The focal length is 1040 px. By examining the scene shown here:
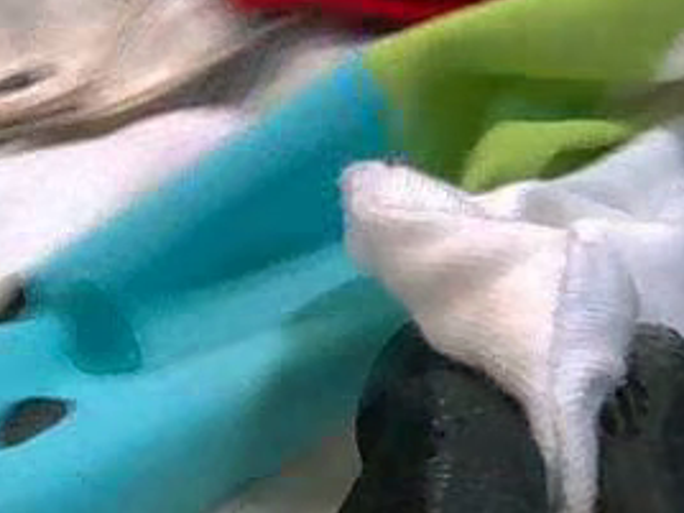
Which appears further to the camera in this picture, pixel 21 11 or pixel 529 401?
pixel 21 11

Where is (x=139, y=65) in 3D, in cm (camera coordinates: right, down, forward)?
(-5.7, -5.4, 30.2)

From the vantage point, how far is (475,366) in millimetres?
74

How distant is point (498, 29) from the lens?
0.416ft

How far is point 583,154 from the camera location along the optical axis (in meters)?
0.123

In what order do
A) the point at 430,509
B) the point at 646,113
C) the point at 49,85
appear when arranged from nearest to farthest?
the point at 430,509 < the point at 646,113 < the point at 49,85

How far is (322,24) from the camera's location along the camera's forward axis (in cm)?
30.6

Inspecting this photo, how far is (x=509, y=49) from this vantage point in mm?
127

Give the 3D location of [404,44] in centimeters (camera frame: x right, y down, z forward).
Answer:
(0.8, -2.6, 12.9)

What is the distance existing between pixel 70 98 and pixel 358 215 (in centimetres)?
20.8

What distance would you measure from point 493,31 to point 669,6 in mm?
22

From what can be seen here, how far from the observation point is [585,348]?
0.072 m

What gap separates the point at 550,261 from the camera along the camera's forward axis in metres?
0.079

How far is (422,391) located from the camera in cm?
7.1

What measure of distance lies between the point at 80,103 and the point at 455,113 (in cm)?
18.5

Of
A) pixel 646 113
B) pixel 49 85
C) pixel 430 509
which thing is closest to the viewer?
pixel 430 509

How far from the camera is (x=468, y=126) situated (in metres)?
0.130

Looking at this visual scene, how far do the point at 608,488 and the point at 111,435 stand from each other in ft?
0.224

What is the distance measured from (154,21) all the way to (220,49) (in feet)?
0.087

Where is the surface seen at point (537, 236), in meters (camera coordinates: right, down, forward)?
(0.016, -0.002, 0.083)

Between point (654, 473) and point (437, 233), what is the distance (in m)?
0.029

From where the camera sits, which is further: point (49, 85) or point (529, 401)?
point (49, 85)
